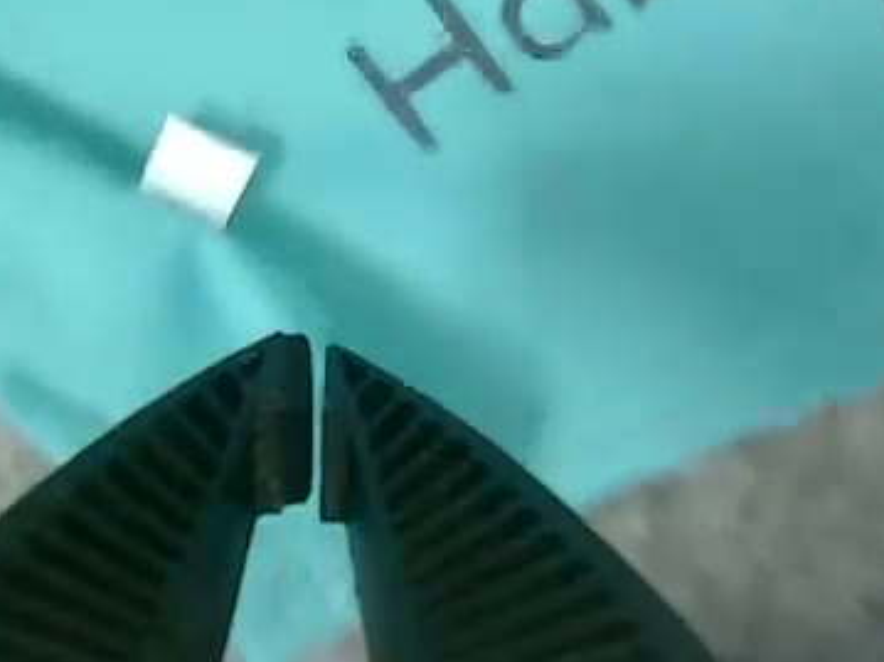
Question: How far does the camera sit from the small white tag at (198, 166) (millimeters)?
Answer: Around 167 mm.

